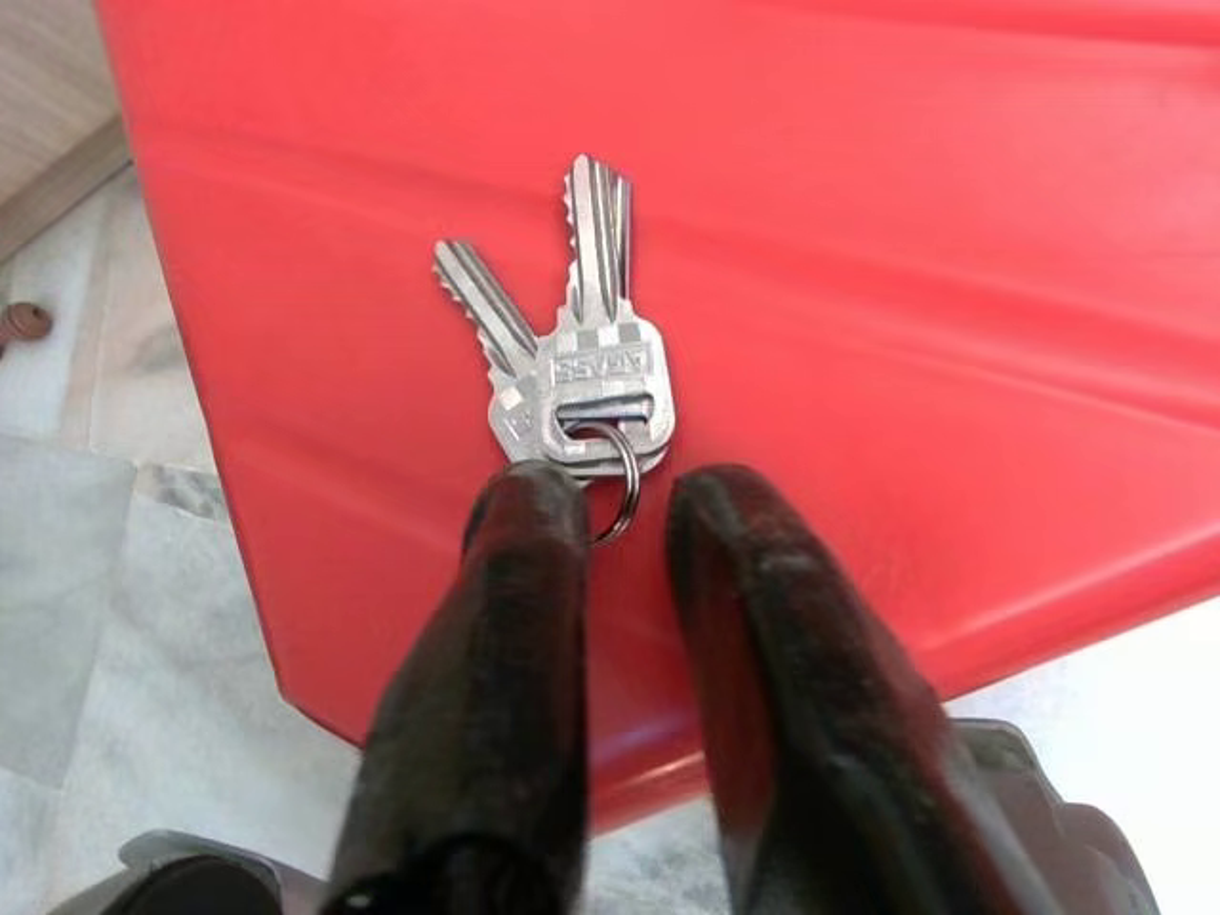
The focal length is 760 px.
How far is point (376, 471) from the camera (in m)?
0.125
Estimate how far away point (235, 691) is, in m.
0.662
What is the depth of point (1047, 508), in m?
0.098
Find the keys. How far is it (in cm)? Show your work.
Position in the image: (574, 365)
Edges: (491, 383), (654, 326)
Size in pixels = sqrt((654 - 491)^2 + (383 - 326)^2) = 173 px
Actual size: about 2.6 cm
Depth = focal length * actual size / size in pixels = 760 * 2.6 / 173 = 11.4 cm
